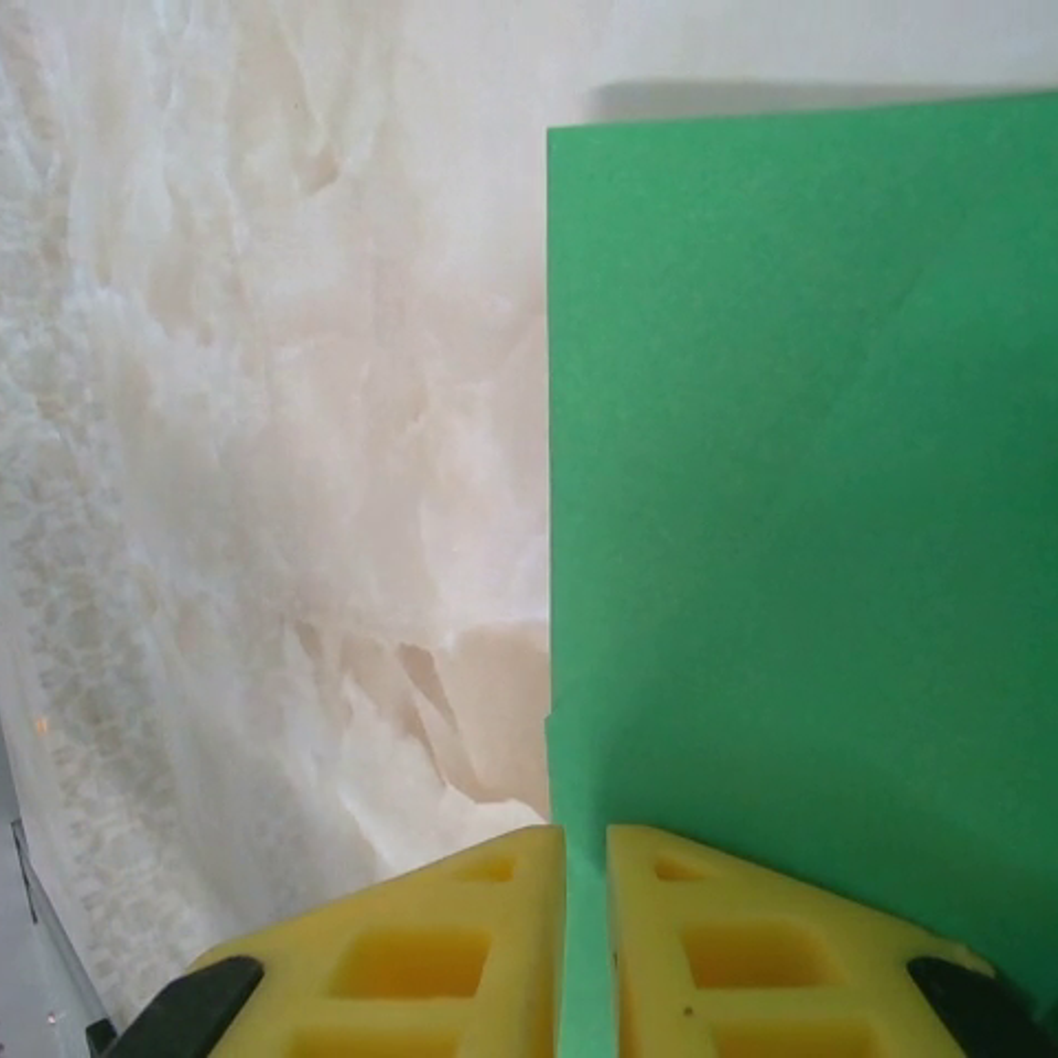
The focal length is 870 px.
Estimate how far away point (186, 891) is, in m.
0.254
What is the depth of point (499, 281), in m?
0.095
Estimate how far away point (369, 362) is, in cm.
11.8
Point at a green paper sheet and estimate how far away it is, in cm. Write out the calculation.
Pixel: (920, 384)
Edge pixels: (919, 106), (919, 920)
Apparent size = 920 − 106 = 814 px
True size ≈ 6.2 cm
Distance from the camera = focal length × true size ÷ apparent size = 870 × 6.2 ÷ 814 = 6.6 cm
